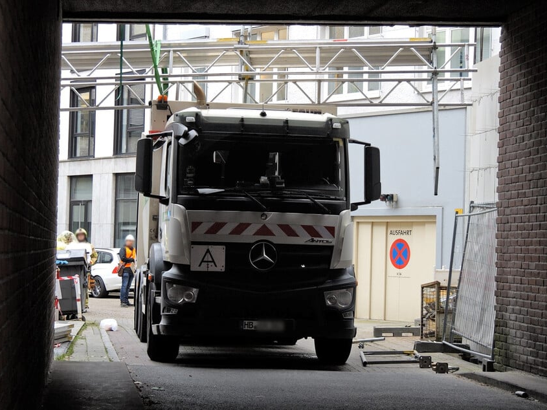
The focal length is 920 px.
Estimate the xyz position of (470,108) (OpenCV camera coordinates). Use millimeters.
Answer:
(4874, -2381, 22743)

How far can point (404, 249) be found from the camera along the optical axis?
24.2 m

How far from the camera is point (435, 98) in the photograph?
18.9m

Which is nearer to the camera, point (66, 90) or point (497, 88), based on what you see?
point (497, 88)

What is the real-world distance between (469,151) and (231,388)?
47.5 ft

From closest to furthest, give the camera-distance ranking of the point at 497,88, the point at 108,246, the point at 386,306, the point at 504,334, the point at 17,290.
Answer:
the point at 17,290, the point at 504,334, the point at 497,88, the point at 386,306, the point at 108,246

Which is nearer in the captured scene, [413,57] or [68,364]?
[68,364]

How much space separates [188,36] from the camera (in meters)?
33.6

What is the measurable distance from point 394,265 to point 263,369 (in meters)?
13.0

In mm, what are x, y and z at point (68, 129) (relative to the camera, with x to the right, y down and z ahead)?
(-8666, -3213, 38975)

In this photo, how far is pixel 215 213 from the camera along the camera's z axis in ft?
34.8

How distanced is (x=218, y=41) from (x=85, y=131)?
20318mm

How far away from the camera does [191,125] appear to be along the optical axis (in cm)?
1086

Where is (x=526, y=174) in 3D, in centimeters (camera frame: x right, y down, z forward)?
(290, -35, 1051)

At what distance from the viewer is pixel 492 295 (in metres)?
12.2

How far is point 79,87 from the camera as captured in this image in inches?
1143

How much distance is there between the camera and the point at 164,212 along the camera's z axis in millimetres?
11571

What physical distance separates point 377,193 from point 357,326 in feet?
35.3

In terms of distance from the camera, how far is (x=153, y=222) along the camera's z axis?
13.5m

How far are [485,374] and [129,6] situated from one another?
236 inches

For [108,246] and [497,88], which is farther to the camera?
[108,246]

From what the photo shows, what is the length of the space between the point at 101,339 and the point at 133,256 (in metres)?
9.01

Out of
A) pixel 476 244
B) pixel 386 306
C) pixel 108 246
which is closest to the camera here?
pixel 476 244
